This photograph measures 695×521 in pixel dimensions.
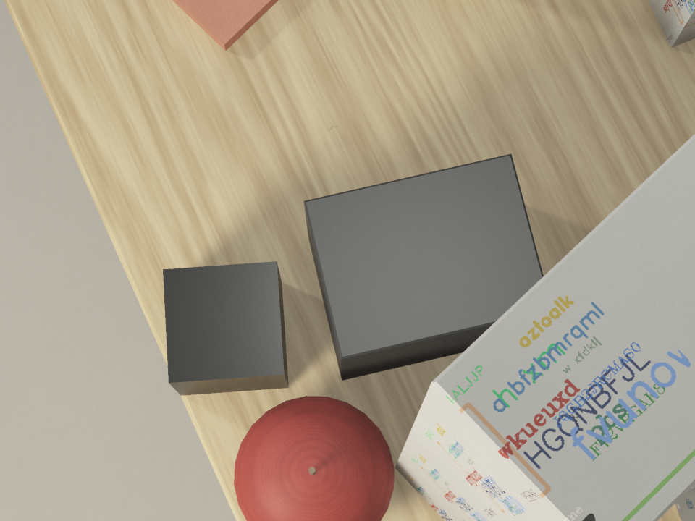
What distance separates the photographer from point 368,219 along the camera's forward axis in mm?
606

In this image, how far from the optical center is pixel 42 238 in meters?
1.364

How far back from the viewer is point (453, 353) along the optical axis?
25.97 inches

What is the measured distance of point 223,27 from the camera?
68.4 centimetres

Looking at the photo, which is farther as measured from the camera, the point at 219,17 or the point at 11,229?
the point at 11,229

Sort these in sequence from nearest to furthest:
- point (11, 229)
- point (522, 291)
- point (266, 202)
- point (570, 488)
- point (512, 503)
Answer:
point (570, 488) < point (512, 503) < point (522, 291) < point (266, 202) < point (11, 229)

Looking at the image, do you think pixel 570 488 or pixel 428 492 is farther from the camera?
pixel 428 492

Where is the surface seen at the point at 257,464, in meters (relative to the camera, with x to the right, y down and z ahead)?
(-0.035, 0.078, 0.604)

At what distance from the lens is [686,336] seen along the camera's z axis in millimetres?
360

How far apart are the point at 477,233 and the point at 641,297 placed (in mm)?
244

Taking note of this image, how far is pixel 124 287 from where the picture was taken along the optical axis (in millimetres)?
1356

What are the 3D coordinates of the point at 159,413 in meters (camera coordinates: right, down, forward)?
(-0.159, 0.130, 1.335)

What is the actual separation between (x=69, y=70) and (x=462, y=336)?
21.5 centimetres

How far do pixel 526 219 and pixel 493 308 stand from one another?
0.122 ft

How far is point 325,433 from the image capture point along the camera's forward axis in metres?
0.603

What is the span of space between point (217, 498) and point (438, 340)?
0.747 m

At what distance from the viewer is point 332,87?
2.256ft

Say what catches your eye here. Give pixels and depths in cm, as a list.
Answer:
- cube [225,328]: 62.1 cm
